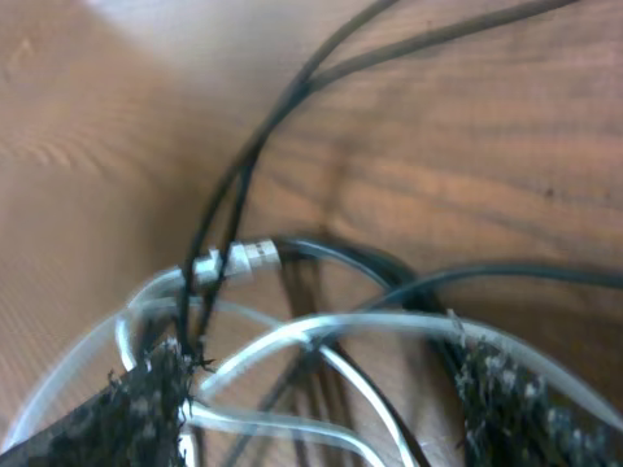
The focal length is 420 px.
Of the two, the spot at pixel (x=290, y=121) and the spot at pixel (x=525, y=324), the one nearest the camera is the spot at pixel (x=525, y=324).
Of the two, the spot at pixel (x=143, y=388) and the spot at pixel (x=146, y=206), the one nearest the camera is the spot at pixel (x=143, y=388).
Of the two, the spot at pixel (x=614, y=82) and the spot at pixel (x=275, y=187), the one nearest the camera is the spot at pixel (x=614, y=82).
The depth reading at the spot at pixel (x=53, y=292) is 13 inches.
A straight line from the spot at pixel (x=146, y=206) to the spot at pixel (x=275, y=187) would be 5 inches long.
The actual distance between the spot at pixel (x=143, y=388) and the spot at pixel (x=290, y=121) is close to 7 inches.
